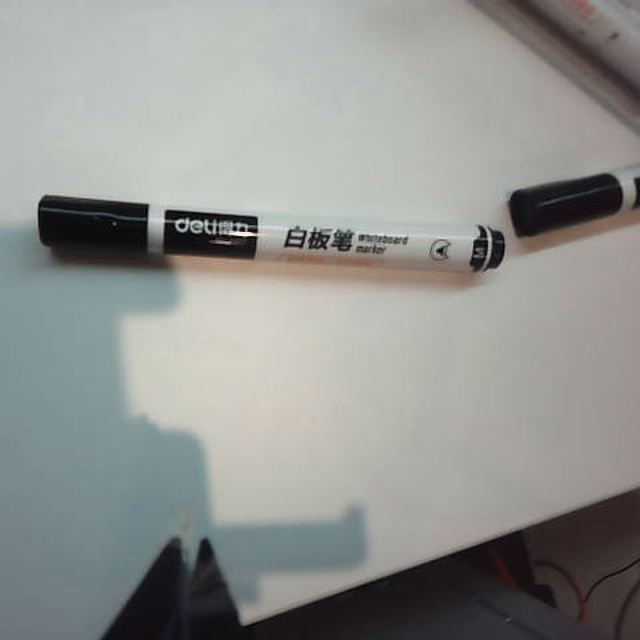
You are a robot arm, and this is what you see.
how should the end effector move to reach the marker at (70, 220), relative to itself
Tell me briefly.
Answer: That's 0.042 meters to the left, 0.020 meters up and 0.101 meters forward.
